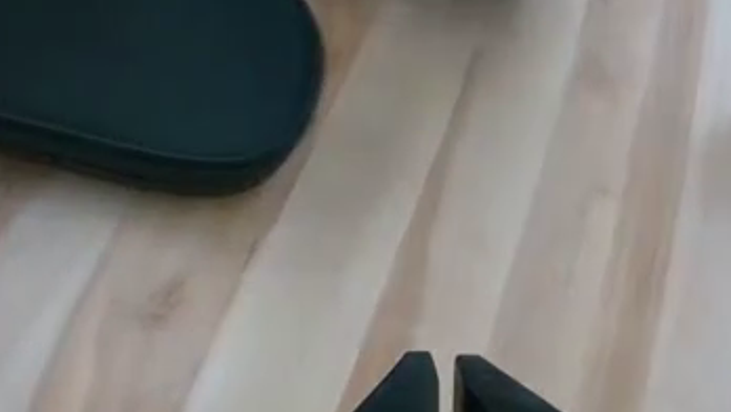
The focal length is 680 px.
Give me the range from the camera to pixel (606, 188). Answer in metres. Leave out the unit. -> 0.318
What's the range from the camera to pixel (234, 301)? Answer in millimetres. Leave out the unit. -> 214
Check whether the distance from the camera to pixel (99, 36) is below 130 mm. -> No
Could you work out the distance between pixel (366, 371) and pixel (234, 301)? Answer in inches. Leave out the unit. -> 2.0
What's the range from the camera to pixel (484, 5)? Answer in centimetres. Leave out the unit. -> 30.6
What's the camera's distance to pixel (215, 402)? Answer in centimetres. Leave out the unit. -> 20.2
